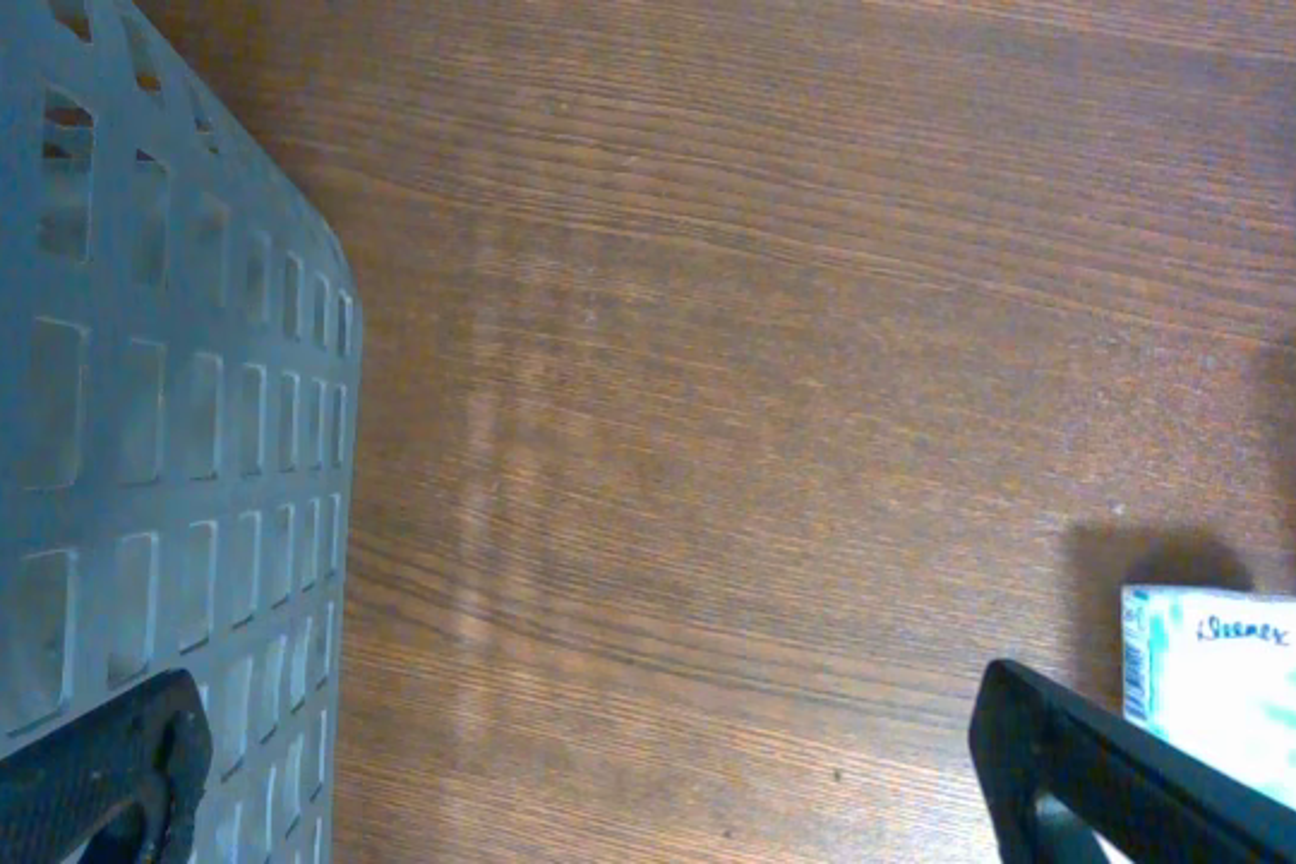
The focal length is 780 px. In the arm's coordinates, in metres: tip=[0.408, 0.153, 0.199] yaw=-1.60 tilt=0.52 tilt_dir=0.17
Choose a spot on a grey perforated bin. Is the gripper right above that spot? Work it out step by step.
Grey perforated bin: at (94, 349)
Where the gripper would land: (651, 549)
Error right in the picture ≈ -0.090 m
Error up in the picture ≈ 0.049 m
Picture right, in the arm's axes = (cos(yaw), sin(yaw)) = (cos(-1.60), sin(-1.60)) = (-0.029, -1.000)
Picture up, in the arm's axes = (-sin(yaw), cos(yaw)) = (1.000, -0.029)
Move = error right × picture right + error up × picture up = -0.090 × (-0.029, -1.000) + 0.049 × (1.000, -0.029) = (0.052, 0.089) m
Goal = tip + move = (0.408, 0.153) + (0.052, 0.089) = (0.460, 0.242) m
Distance to move = √(0.052² + 0.089²) = 0.103 m
Lined up (within 0.02 m)? 0.103 ≥ 0.02, so no
